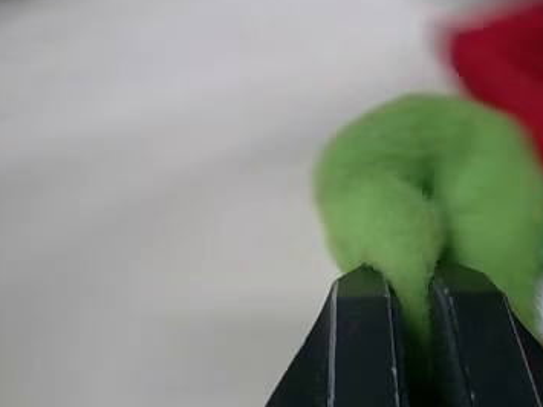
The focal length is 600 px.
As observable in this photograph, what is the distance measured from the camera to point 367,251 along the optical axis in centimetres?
9.0

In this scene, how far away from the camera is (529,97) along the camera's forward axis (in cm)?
12.5

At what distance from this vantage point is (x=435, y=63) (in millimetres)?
144

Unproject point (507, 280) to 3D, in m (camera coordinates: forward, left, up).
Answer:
(0.089, -0.036, -0.012)

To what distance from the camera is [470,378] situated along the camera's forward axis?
0.061 m

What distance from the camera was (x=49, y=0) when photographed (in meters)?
0.195

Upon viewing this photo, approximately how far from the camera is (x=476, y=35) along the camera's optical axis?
0.466 feet

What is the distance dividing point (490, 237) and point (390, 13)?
8.7 cm

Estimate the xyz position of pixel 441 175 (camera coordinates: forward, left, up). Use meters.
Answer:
(0.102, -0.030, 0.005)

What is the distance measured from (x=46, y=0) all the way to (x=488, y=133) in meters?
0.148

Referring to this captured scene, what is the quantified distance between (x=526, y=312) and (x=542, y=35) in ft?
0.248

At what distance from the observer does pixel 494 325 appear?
0.068 m

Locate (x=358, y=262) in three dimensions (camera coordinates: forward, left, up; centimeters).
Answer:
(9.1, -1.3, -0.9)

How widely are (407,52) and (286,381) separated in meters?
0.105

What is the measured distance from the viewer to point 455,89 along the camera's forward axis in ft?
0.449

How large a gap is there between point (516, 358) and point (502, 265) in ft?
0.097

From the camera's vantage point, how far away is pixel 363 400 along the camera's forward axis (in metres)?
0.061
